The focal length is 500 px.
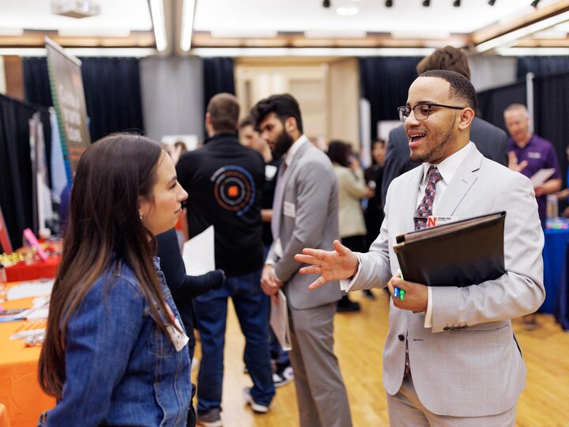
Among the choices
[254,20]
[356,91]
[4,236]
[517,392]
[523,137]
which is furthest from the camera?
[356,91]

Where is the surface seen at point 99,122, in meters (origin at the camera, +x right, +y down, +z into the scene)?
(-3.01, -1.47, 8.10)

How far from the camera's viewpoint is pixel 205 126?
8.43 metres

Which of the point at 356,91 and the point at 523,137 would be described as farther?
the point at 356,91

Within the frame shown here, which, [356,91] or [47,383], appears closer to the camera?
[47,383]

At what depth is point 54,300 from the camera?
1.04 m

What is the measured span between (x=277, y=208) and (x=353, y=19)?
19.7 ft

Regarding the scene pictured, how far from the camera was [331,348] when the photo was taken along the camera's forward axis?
2.29 meters

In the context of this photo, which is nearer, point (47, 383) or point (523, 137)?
point (47, 383)

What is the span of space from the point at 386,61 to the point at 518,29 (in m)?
2.32

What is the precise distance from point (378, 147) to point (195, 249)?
389 cm

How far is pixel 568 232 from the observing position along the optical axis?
4254mm

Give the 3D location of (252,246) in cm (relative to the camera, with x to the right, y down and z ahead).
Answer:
(-19, 19, 291)

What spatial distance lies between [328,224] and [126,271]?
143cm

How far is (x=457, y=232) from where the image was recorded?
1099 mm

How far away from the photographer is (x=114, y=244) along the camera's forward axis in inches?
41.7

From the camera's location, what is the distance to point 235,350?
4102mm

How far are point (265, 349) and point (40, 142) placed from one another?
12.4ft

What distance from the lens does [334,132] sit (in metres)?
9.49

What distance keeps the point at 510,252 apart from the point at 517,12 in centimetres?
702

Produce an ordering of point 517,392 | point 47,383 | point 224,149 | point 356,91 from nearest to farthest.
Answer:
point 47,383, point 517,392, point 224,149, point 356,91

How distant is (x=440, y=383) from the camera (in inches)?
51.0

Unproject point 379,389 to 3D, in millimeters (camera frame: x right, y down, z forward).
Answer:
(605, 1118, 3160)
